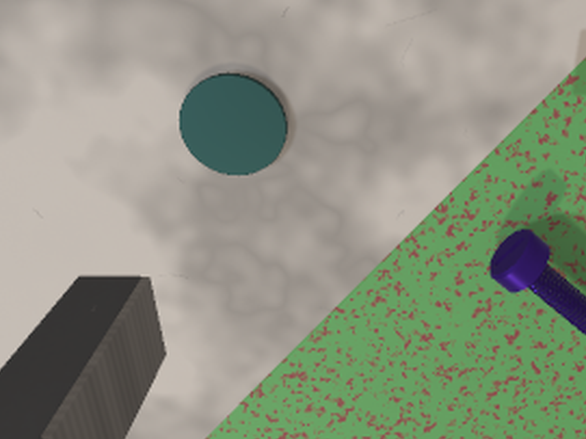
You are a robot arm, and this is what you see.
[request] So how far away from us is the point at (273, 130) in this picture in cm?
[reply] 16.8cm
[request] So how far away from us is the bolt seen at (530, 269) in this picture in cm?
[reply] 16.1cm
[request] So how far away from us is the coin seen at (232, 124) in this picture in cm?
[reply] 16.9cm
[request] So how far away from us is the point at (530, 76) in this picture in cm?
[reply] 15.5cm
[request] So how far away from us is the point at (526, 232) in this picture in cm?
[reply] 16.6cm
[request] So how far away from us is the point at (35, 152) in this picture in cm?
[reply] 18.2cm
[request] Find the distance between the point at (230, 7) and the camera. [cm]
[reply] 15.9cm
